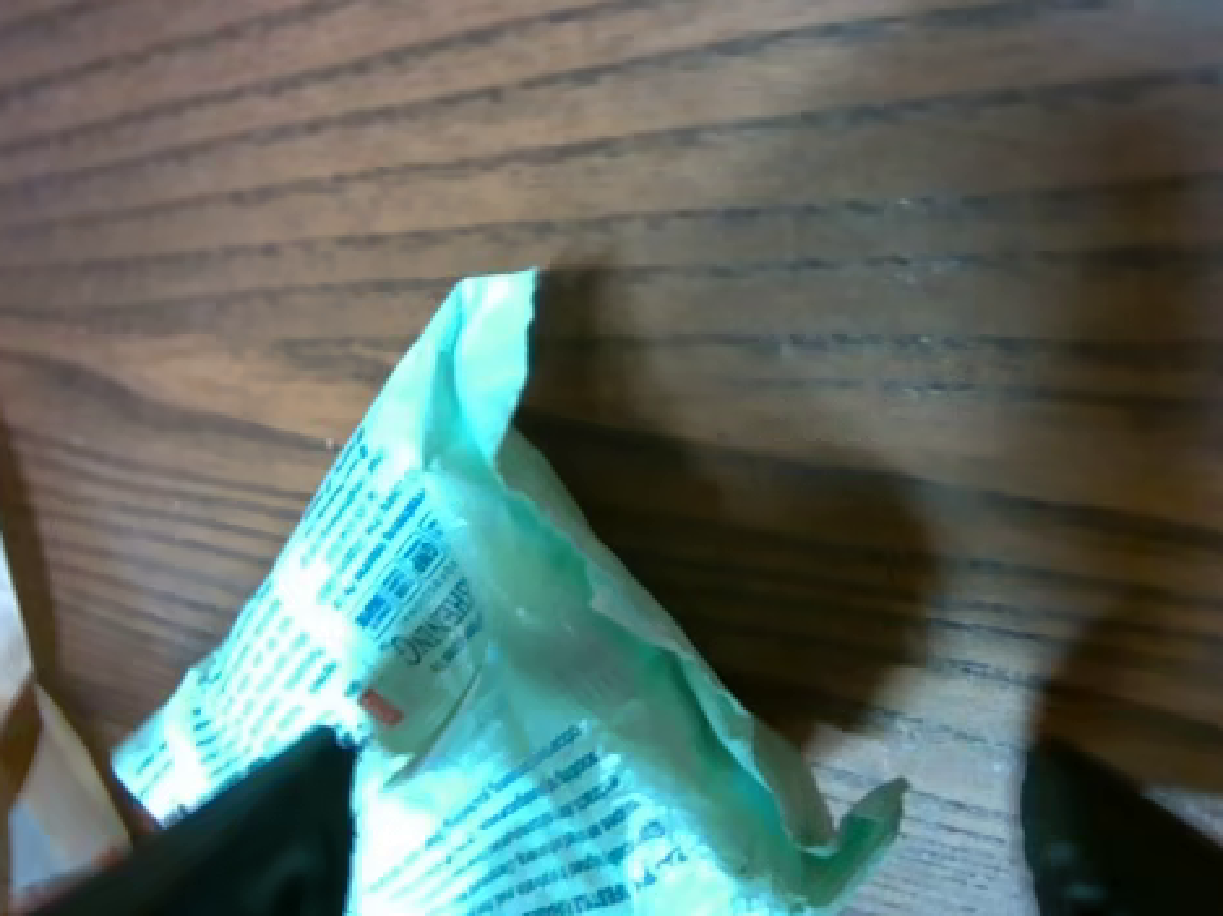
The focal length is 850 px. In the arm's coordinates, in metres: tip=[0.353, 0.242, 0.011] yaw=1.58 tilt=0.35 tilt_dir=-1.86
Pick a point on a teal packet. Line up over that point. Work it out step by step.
Teal packet: pixel (588, 805)
Where the gripper would land: (707, 776)
Error right in the picture ≈ -0.010 m
Error up in the picture ≈ -0.001 m
Picture right, in the arm's axes = (cos(yaw), sin(yaw)) = (cos(1.58), sin(1.58)) = (-0.009, 1.000)
Picture up, in the arm's axes = (-sin(yaw), cos(yaw)) = (-1.000, -0.009)
Move = error right * picture right + error up * picture up = -0.010 * (-0.009, 1.000) + (-0.001) * (-1.000, -0.009) = (0.001, -0.010) m
Goal = tip + move = (0.353, 0.242) + (0.001, -0.010) = (0.354, 0.232) m
Length of the move = sqrt(0.001^2 + (-0.010)^2) = 0.010 m
Lined up before moving (within 0.02 m)? 0.010 < 0.02, so yes
